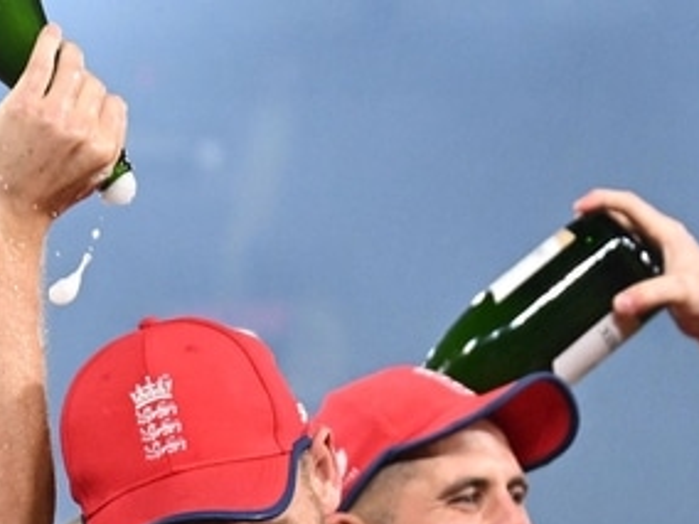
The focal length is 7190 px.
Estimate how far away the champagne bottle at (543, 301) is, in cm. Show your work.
Edges: (467, 388), (643, 236)
Actual span ≈ 19.9 cm
Span in pixels = √((643 − 467)² + (388 − 236)²) = 233 px
Distance = focal length × actual span ÷ span in pixels = 7190 × 19.9 ÷ 233 = 614.1 cm
